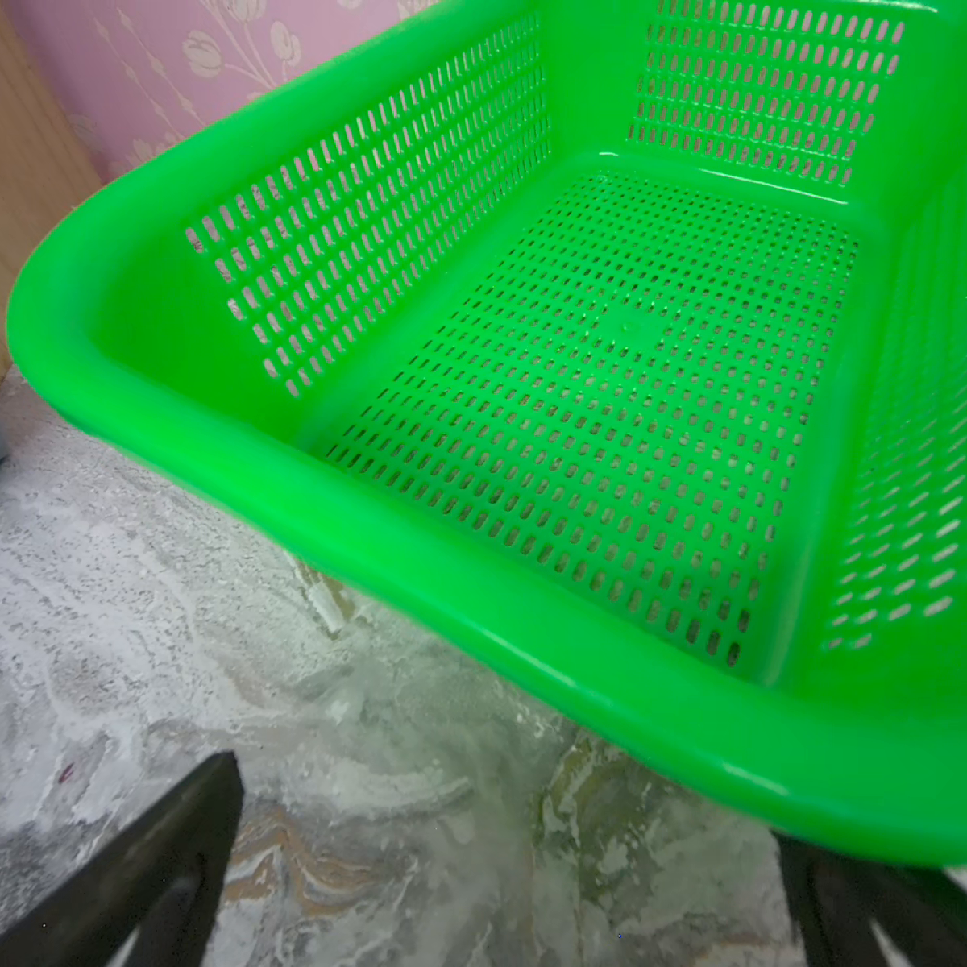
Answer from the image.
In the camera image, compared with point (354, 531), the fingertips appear lower.
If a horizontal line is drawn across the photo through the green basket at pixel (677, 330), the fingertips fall below it.
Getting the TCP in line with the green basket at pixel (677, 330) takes 8.4 centimeters to the right and 2.9 centimeters up.
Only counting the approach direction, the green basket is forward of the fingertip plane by 20.0 centimeters.
